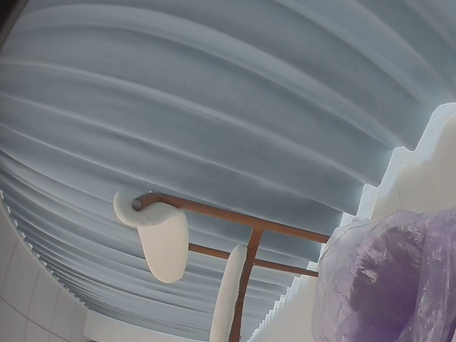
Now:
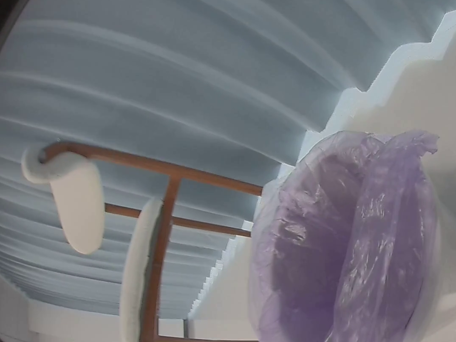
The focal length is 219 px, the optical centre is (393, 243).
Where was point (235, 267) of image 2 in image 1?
[299, 301]
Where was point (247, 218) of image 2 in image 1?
[312, 259]
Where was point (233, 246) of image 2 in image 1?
[298, 283]
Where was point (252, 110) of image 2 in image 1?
[317, 170]
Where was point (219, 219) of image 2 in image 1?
[288, 260]
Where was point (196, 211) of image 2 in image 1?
[269, 253]
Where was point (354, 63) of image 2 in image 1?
[400, 126]
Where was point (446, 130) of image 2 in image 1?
out of view
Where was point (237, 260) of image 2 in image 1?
[300, 295]
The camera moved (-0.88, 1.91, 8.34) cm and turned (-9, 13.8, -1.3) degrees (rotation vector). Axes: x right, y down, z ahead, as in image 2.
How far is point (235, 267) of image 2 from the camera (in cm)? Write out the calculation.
In image 1: (299, 301)
Lens distortion: too large to triangulate
Estimated depth: about 101.9 cm
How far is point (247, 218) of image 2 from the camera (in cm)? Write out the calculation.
In image 1: (312, 259)
Lens distortion: too large to triangulate
Estimated depth: about 86.1 cm
